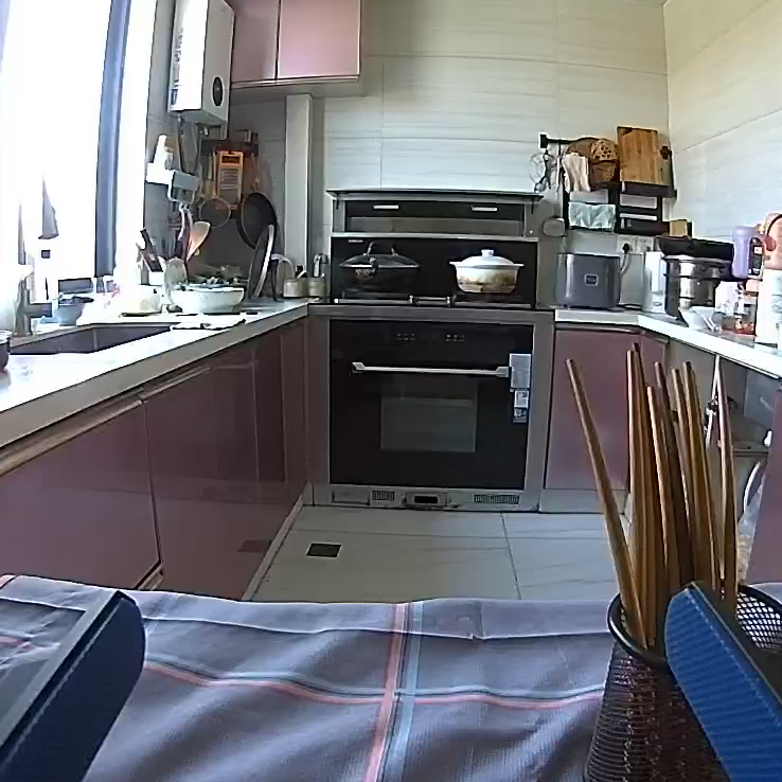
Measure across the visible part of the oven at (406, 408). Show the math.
True size ≈ 85.6 cm
Endpoints: (329, 408), (548, 409)
Apparent size = √((548 - 329)² + (409 - 408)²) = 219 px
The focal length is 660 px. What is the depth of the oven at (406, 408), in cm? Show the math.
Depth = focal length · true size / apparent size = 660 · 85.6 / 219 = 258.0 cm
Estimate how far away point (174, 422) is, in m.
1.125
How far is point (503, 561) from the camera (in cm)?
213.4
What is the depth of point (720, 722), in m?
0.089
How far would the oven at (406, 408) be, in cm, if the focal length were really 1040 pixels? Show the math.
Depth = focal length · true size / apparent size = 1040 · 85.6 / 219 = 406.5 cm
